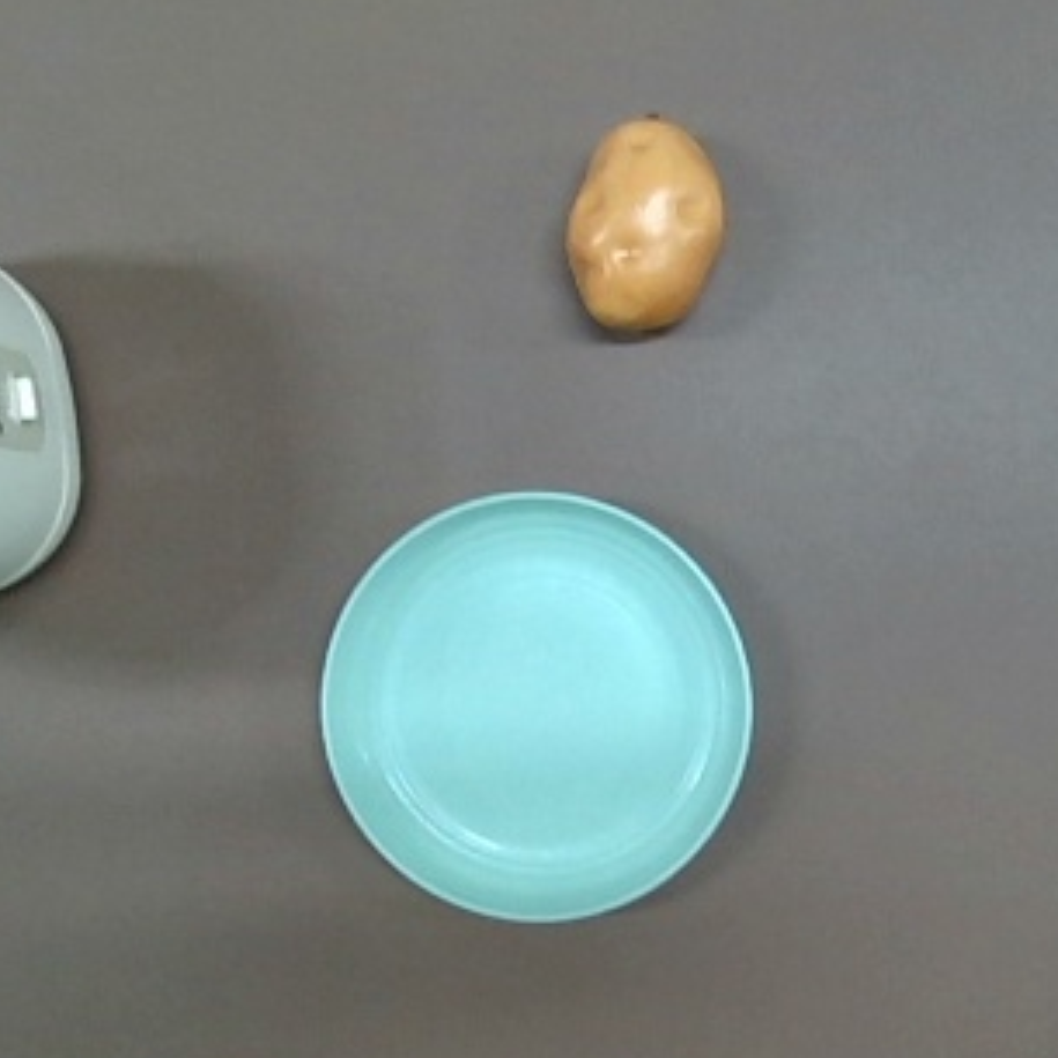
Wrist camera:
Question: need width of the plate
Give it in inches. Just the number.
Answer: 8

Question: Say the depth of the plate. Give it in inches. Just the number.
Answer: 25

